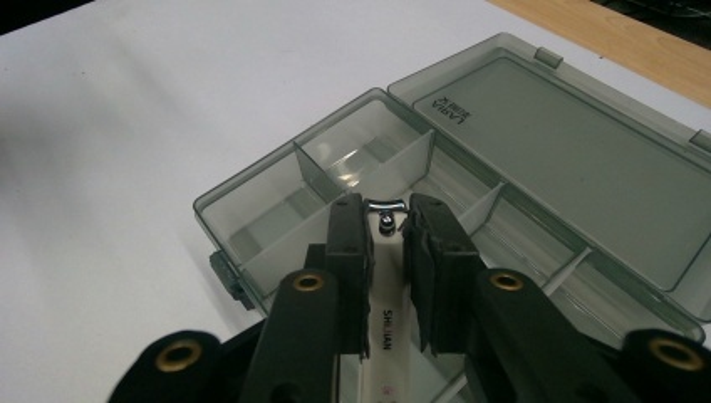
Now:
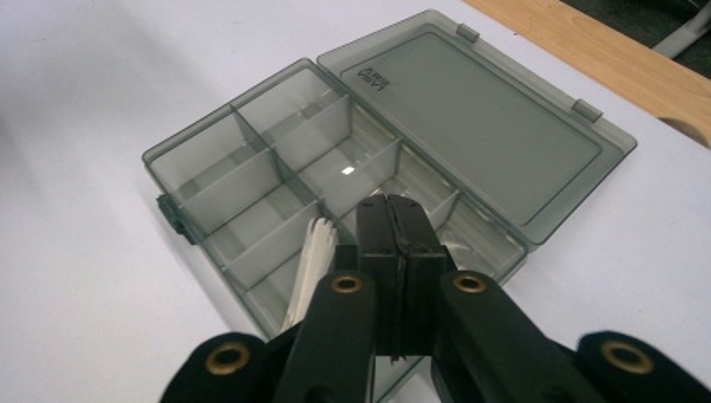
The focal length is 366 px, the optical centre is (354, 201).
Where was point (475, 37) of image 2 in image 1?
[558, 62]
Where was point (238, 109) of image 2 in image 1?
[302, 147]
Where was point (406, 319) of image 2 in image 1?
on the gripper
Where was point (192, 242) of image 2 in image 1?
[249, 307]
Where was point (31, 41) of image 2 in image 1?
[70, 74]
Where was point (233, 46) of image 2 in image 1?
[284, 75]
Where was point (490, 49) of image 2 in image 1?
[577, 75]
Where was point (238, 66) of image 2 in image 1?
[291, 96]
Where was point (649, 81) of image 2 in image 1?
out of view
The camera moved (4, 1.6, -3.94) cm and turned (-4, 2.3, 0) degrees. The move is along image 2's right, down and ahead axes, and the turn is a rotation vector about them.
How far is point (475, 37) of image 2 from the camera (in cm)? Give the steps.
Same point in image 1: (558, 62)
Lens distortion: small
With the camera's turn undone = (558, 62) rotated by (4, -2.3, 0) degrees = (545, 35)
Parallax in x = 545 - 475 = 70 px
Pixels from centre = 545 - 354 = 191 px
Depth = (focal length · move right - pixels from centre · move ahead) / parallax = (366 · 4 - 191 · (-3.94)) / 70 = (1464 - (-752.54)) / 70 = 2216.54 / 70 = 31.7 cm
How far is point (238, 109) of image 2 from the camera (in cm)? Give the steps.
Same point in image 1: (302, 147)
Lens distortion: small
With the camera's turn undone = (302, 147) rotated by (4, -2.3, 0) degrees = (286, 120)
Parallax in x = 286 - 238 = 48 px
Pixels from centre = 286 - 354 = -68 px
Depth = (focal length · move right - pixels from centre · move ahead) / parallax = (366 · 4 - (-68) · (-3.94)) / 48 = (1464 - 267.92) / 48 = 1196.08 / 48 = 24.9 cm
